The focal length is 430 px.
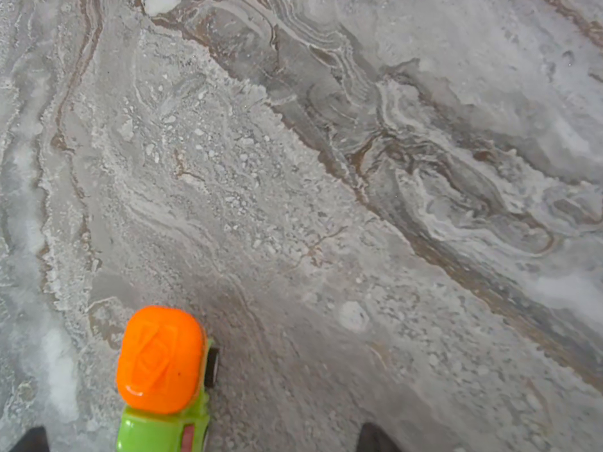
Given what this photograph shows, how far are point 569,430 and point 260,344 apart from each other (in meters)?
0.10

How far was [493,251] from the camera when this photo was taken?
0.19m

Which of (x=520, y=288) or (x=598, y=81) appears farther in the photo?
(x=598, y=81)

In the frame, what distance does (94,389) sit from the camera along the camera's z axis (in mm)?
154

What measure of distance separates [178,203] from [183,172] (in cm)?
1.5

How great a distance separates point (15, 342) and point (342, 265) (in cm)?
13.5

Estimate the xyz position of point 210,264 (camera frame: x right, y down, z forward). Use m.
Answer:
(-0.038, 0.015, 0.175)

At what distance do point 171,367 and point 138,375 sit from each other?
0.01m

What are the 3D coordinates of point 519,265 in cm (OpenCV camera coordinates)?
(7.8, 1.3, 18.8)

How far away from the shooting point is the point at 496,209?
0.639 feet

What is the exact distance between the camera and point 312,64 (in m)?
0.21

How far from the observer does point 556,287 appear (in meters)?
0.19

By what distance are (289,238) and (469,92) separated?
103 millimetres

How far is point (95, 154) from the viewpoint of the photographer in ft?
0.61

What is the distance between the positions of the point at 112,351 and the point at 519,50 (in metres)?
0.22

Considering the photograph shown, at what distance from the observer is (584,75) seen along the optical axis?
8.66 inches

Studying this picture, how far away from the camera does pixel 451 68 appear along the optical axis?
216mm

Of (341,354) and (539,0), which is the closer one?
(341,354)

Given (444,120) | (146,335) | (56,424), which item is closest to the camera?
(146,335)

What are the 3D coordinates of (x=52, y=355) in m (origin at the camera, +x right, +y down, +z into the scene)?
(-0.098, 0.049, 0.156)

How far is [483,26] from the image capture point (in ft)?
0.74

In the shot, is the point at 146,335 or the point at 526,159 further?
the point at 526,159

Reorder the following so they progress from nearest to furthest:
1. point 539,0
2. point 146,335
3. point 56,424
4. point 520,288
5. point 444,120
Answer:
1. point 146,335
2. point 56,424
3. point 520,288
4. point 444,120
5. point 539,0
